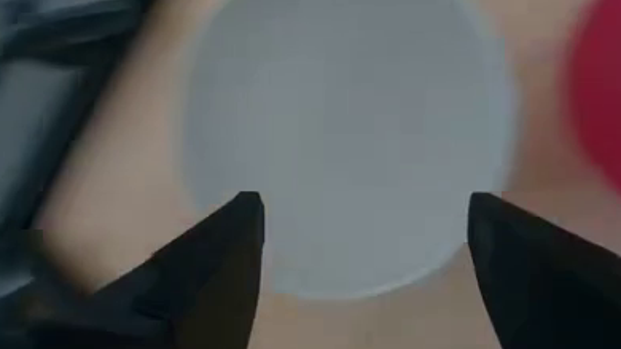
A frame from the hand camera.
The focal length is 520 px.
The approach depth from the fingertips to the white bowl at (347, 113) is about 17.4 cm.
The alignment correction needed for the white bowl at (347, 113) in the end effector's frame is 0.1 cm right and 3.6 cm down.
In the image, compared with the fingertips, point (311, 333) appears lower.
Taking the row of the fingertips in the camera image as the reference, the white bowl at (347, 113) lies above it.
